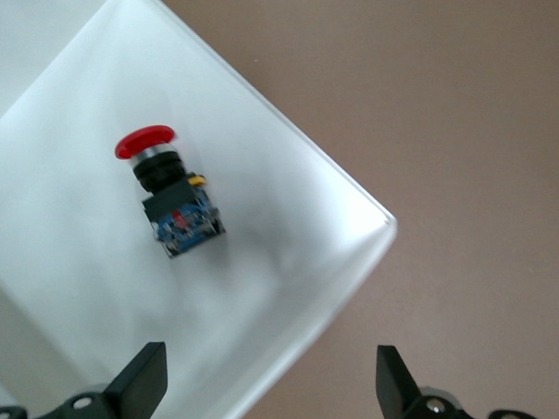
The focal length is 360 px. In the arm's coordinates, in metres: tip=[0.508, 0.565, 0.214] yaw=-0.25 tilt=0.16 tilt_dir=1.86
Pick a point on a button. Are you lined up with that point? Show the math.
Button: at (168, 193)
Spot straight below the gripper: (290, 315)
Offset right in the image ≈ -0.071 m
Offset up in the image ≈ 0.080 m
Image right, in the arm's axes = (cos(yaw), sin(yaw)) = (cos(-0.25), sin(-0.25)) = (0.969, -0.247)
Image up, in the arm's axes = (-sin(yaw), cos(yaw)) = (0.247, 0.969)
Move = offset right × image right + offset up × image up = -0.071 × (0.969, -0.247) + 0.080 × (0.247, 0.969) = (-0.049, 0.095) m
Goal = tip + move = (0.508, 0.565) + (-0.049, 0.095) = (0.459, 0.660) m
Length of the move = √((-0.049)² + 0.095²) = 0.107 m
Lined up (within 0.02 m)? 0.107 ≥ 0.02, so no
